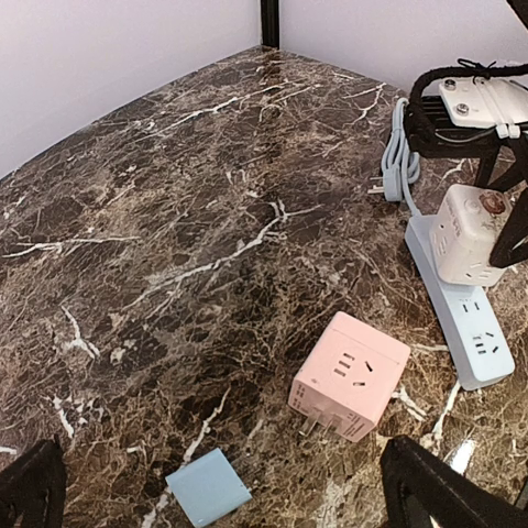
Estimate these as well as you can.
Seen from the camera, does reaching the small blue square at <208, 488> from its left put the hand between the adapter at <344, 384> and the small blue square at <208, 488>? No
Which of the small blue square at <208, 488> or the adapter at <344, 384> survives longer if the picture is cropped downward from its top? The small blue square
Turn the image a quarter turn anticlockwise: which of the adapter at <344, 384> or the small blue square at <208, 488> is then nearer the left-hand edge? The adapter
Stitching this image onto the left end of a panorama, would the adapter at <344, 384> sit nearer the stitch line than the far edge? Yes
